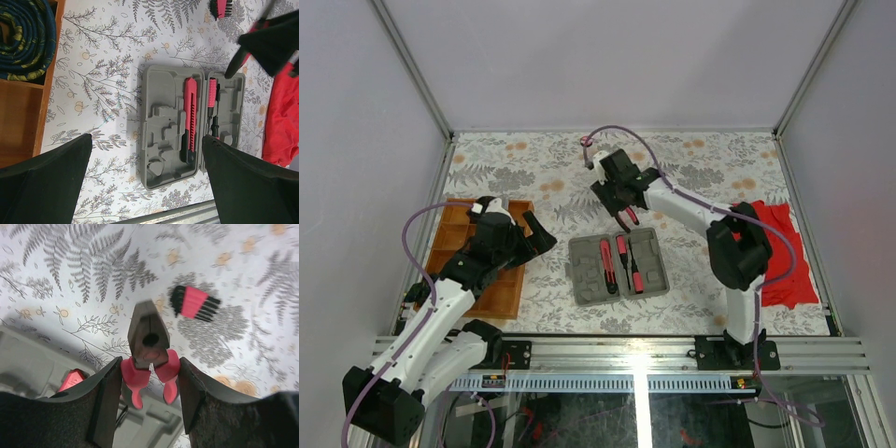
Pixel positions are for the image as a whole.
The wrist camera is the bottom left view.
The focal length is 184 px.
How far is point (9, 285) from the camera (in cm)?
19.6
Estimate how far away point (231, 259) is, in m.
0.22
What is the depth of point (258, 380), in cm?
26.6
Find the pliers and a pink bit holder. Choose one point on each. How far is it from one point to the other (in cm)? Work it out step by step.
Pliers: pixel (148, 337), depth: about 10.7 cm
Pink bit holder: pixel (194, 303), depth: about 21.9 cm
Difference across the image: about 6.7 cm
Depth difference = 21.9 - 10.7 = 11.2 cm
Straight-line distance = sqrt(difference across the image^2 + depth difference^2) = sqrt(6.7^2 + 11.2^2) = 13.1 cm
